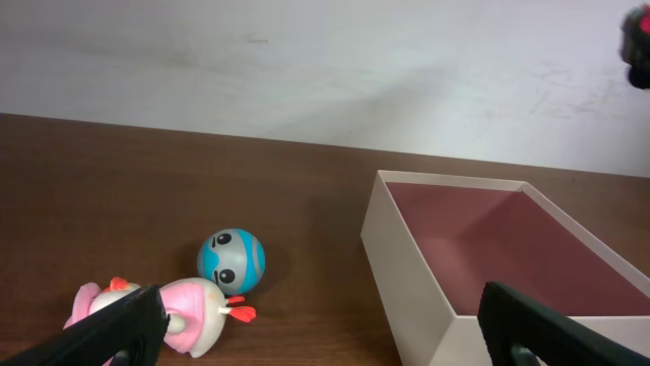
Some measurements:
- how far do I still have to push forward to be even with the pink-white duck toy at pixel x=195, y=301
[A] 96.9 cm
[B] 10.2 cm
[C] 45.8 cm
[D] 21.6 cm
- B
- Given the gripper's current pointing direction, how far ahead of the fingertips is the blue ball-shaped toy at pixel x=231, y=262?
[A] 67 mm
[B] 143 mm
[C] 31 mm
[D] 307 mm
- B
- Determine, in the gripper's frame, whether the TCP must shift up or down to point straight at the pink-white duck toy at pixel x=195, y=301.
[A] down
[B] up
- A
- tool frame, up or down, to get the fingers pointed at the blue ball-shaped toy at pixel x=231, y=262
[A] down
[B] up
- A
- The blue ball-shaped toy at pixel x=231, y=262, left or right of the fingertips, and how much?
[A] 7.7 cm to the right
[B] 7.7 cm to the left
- B
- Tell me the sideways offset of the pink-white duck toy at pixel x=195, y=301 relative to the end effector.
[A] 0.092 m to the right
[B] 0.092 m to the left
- B
